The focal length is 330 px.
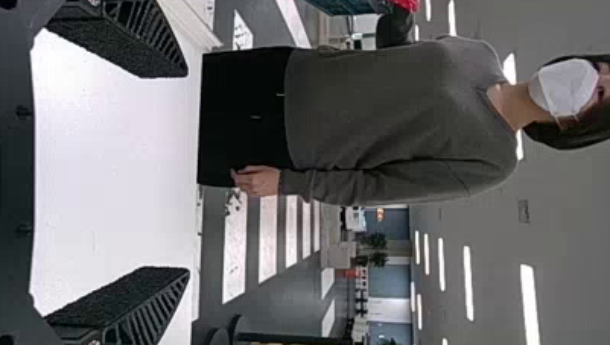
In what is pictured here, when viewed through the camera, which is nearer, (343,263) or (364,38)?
(343,263)

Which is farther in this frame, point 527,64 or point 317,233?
point 317,233

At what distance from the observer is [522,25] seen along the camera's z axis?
3586mm

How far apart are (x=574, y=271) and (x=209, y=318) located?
2.919 m

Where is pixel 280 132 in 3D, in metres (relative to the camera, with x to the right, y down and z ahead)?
(-0.060, -0.097, 0.815)

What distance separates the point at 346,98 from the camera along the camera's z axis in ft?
2.522

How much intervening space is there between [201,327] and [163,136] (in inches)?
74.58

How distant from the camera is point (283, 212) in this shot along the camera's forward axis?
153.22 inches

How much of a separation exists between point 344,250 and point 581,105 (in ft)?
20.472

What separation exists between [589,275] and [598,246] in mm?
273

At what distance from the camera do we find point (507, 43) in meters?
3.950

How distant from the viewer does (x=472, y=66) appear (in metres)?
0.792

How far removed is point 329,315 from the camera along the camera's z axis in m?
7.304

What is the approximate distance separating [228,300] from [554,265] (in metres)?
2.915

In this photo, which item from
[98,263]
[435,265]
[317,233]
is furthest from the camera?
[435,265]

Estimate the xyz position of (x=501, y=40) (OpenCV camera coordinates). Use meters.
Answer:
(2.496, -1.686, 4.113)

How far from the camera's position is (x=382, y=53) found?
796mm

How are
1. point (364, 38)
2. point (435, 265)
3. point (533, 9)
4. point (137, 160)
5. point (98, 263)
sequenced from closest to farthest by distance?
1. point (98, 263)
2. point (137, 160)
3. point (533, 9)
4. point (435, 265)
5. point (364, 38)

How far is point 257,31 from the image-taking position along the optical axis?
313.6 cm

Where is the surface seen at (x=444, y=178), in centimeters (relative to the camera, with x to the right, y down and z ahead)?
(32.8, 1.4, 76.7)

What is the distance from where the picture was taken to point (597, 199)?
7.933 feet

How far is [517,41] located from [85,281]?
456.0 centimetres

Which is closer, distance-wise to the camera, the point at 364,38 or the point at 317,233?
the point at 317,233
